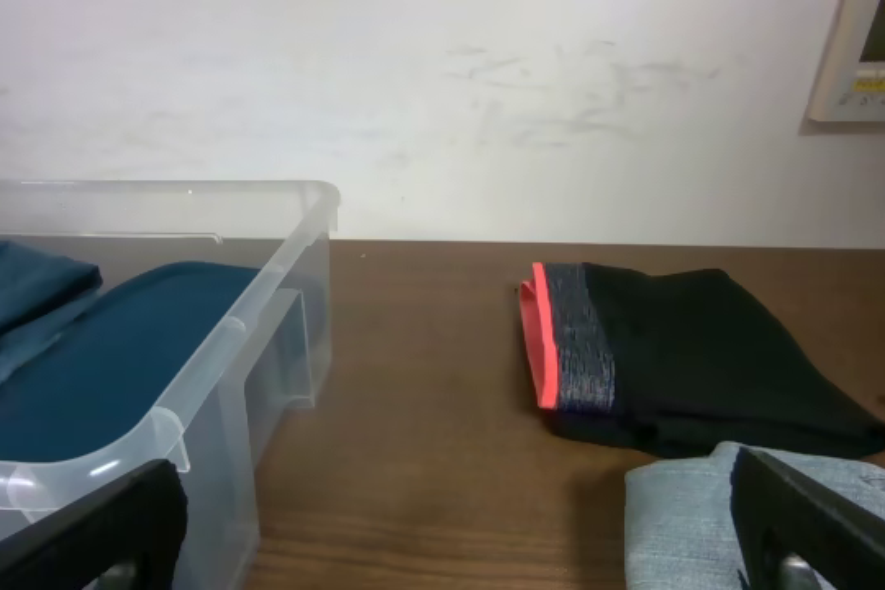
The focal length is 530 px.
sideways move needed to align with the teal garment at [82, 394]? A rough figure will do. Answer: From here, 0.19 m left.
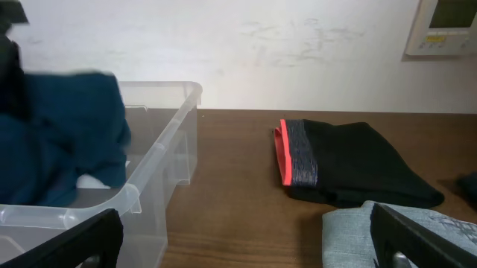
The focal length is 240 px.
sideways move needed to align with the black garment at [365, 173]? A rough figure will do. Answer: From here, 0.19 m right.
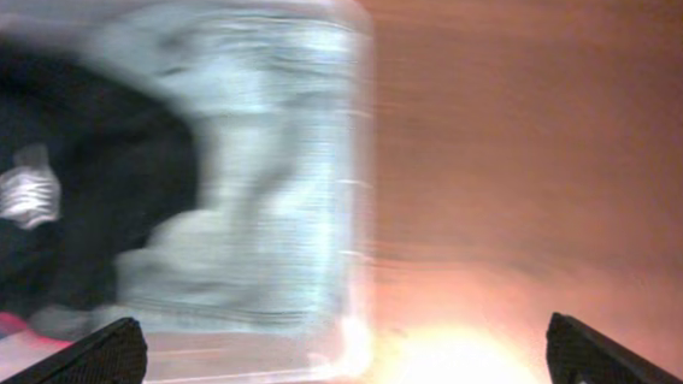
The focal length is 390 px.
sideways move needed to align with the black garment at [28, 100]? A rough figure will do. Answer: From here, 0.20 m left.
